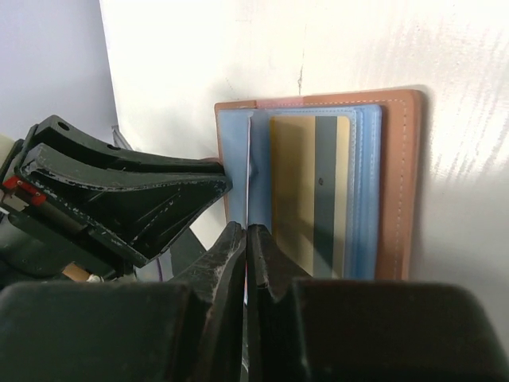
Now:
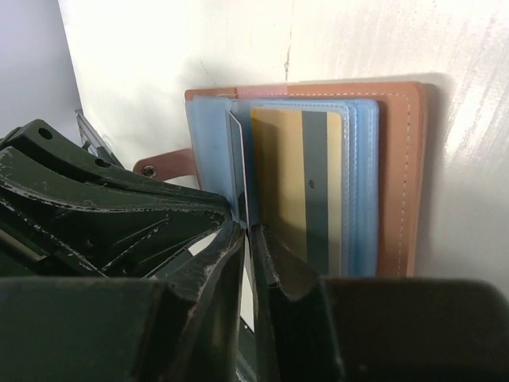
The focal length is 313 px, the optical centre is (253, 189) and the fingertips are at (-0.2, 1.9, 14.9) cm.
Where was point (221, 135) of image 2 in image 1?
[243, 141]
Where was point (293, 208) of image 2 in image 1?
[303, 205]
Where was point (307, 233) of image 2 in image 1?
[314, 229]
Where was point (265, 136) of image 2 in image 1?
[281, 139]
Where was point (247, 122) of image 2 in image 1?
[266, 128]
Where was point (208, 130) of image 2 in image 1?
[233, 136]
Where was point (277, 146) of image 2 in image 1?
[293, 147]
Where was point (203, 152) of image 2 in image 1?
[228, 155]
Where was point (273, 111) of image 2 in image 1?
[290, 118]
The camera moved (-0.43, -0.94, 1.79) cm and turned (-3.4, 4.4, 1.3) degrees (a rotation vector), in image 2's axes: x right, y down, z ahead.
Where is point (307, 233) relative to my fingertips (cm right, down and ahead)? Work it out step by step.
In image 1: (314, 229)
Lens distortion: small
Corrected for the turn = (314, 229) rotated by (3.4, -4.4, -1.3) degrees = (290, 209)
Shift in y = 209 - 233 = -24 px
Pixels from centre = 209 - 189 = 20 px
Depth = (focal length * move down - pixels from centre * move ahead) / shift = (313 * (-0.94) - 20 * 1.79) / (-24) = (-294.22 - 35.8) / (-24) = -330.02 / (-24) = 13.8 cm
Right of the camera = (x - centre x) * depth / focal length = (307 - 253) * 13.8 / 313 = 2.4 cm
Down from the camera = (y - centre y) * depth / focal length = (233 - 189) * 13.8 / 313 = 1.9 cm
Offset = (right, down, depth) - fingertips = (2.4, 1.9, 13.8) - (-0.2, 1.9, 14.9) = (2.6, 0.0, -1.1) cm
Would the fingertips close on that exact spot? maybe
